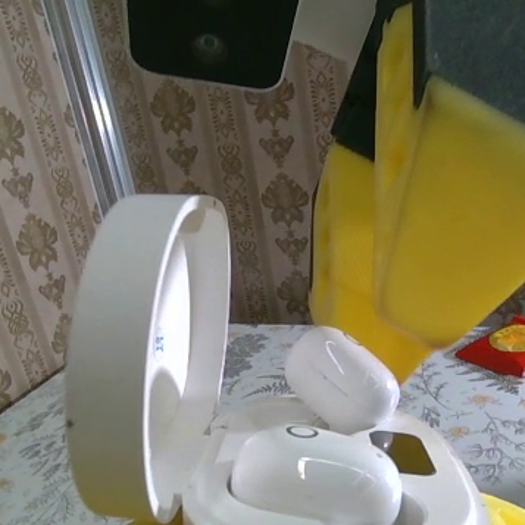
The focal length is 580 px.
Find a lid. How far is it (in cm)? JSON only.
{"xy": [147, 343], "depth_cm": 6.7}
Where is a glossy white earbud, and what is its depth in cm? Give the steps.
Pixel: (294, 469)
Edges: (238, 453), (401, 498)
Apparent span = √((401 - 238)² + (498 - 453)²) = 169 px
Real span ≈ 2.4 cm
Depth = focal length × real span / apparent span = 580 × 2.4 / 169 = 8.2 cm
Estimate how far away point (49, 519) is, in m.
0.47
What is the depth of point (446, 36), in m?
0.09
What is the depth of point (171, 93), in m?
0.76
